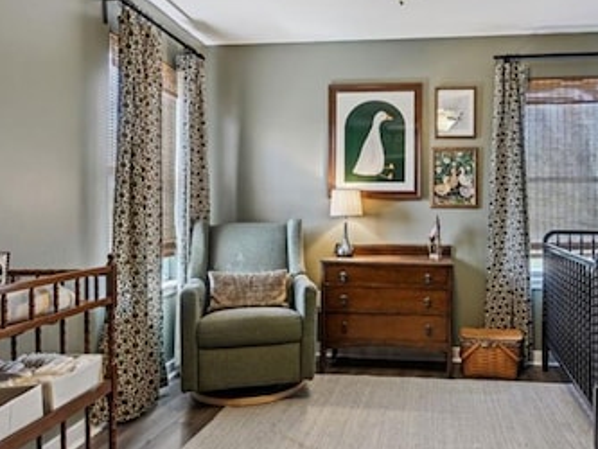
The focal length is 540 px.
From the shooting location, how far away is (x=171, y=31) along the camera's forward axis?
12.8ft

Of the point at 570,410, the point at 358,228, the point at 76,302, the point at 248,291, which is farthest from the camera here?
the point at 358,228

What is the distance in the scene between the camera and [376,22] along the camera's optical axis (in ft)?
12.3

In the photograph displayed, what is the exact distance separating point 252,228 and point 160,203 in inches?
28.7

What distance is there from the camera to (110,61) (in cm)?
319

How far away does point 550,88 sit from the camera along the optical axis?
149 inches

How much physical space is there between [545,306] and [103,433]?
2.85 m

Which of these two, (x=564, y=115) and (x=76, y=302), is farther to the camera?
(x=564, y=115)

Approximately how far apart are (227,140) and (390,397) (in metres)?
2.43

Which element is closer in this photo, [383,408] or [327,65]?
[383,408]

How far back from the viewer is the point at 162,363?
358cm

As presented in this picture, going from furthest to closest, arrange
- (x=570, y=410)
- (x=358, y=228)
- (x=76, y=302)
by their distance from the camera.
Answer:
(x=358, y=228) > (x=570, y=410) > (x=76, y=302)

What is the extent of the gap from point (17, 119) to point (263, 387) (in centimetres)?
194

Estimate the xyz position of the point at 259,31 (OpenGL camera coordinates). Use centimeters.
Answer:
(-27, 144, -411)

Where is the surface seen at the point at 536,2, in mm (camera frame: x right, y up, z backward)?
(1505, 1415, -3193)

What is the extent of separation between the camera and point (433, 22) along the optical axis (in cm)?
368

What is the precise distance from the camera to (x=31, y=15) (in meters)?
2.61

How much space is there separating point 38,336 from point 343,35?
9.45 ft

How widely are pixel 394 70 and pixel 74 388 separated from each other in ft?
10.3

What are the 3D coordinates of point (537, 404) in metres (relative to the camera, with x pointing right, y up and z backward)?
(1.39, -1.06, -2.97)

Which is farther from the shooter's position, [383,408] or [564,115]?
[564,115]

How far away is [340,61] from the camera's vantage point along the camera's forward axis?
4.28 m

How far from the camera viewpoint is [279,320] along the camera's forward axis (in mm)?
3261
